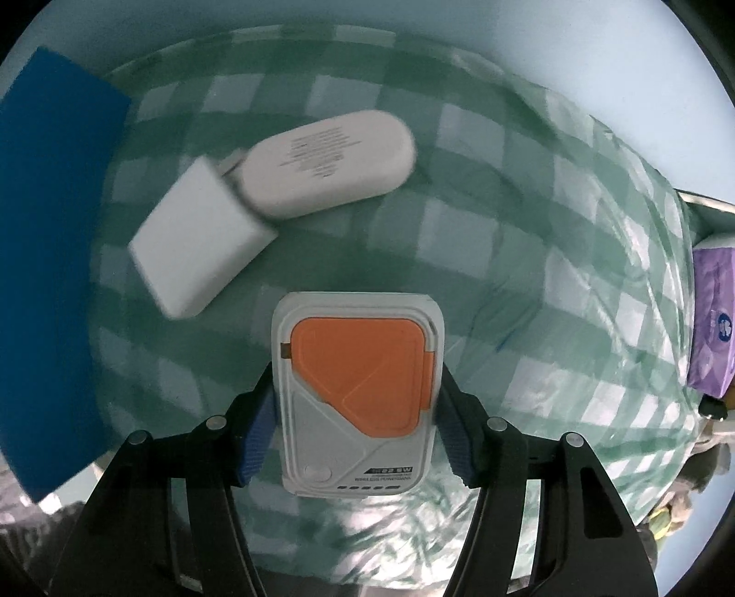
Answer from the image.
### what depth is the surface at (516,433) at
Estimated at 7 cm.

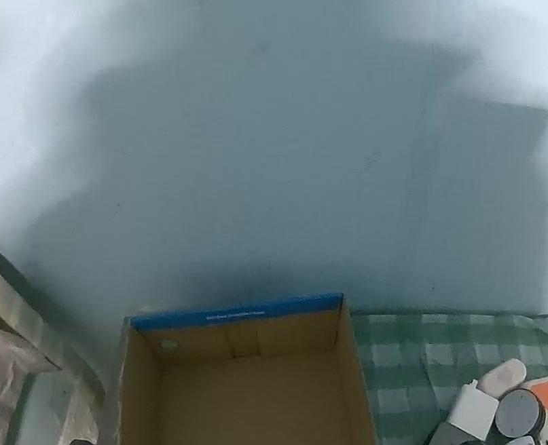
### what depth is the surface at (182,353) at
Estimated at 47 cm.

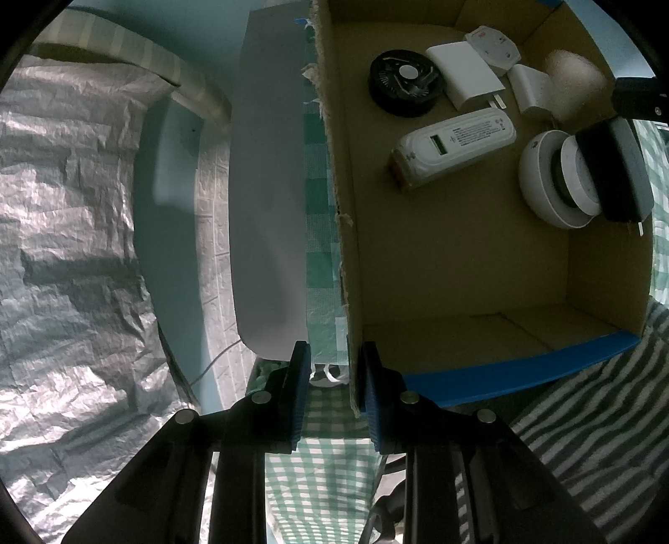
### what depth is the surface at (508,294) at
Estimated at 19 cm.

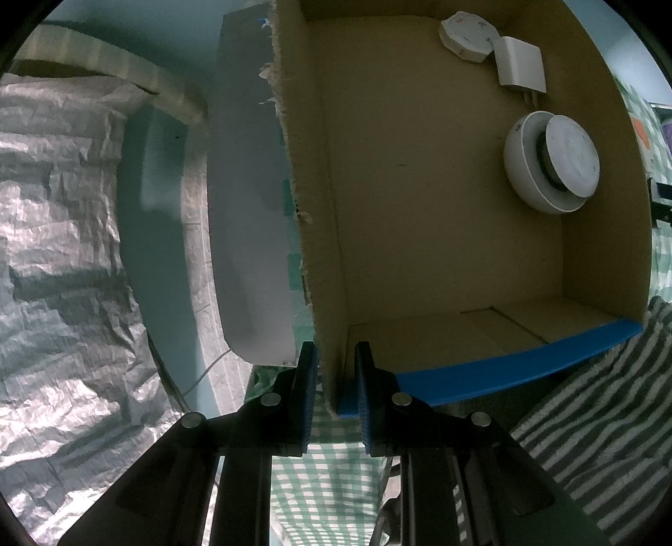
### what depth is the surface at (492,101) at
Estimated at 17 cm.

